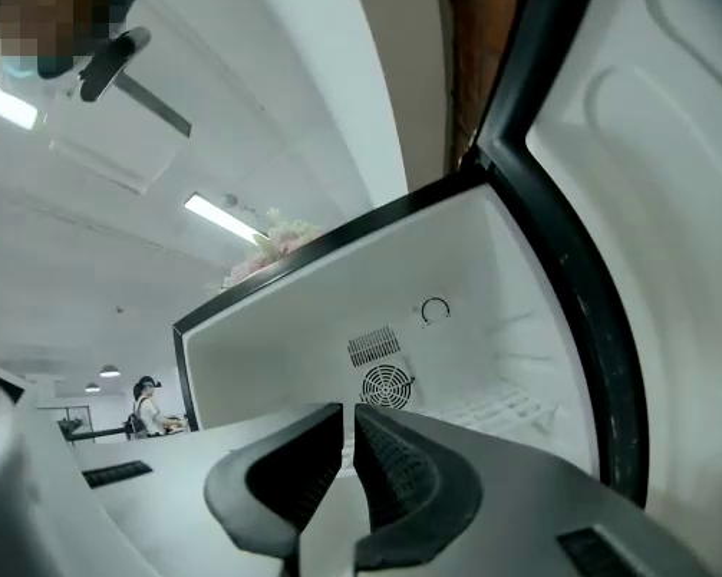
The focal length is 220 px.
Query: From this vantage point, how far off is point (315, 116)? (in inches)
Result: 61.5
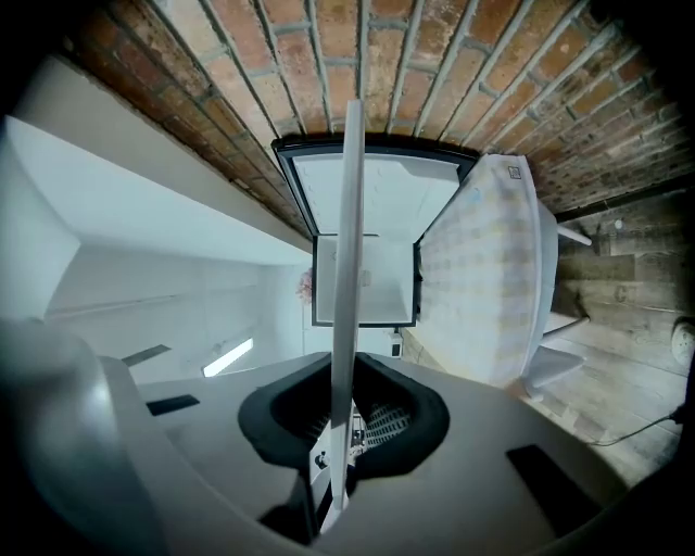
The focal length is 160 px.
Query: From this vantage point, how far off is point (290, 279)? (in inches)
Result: 138.9
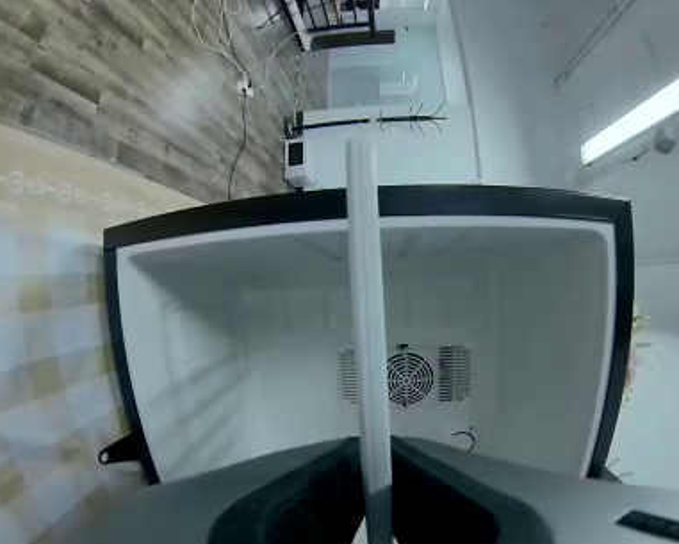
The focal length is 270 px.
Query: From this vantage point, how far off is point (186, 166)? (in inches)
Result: 56.0
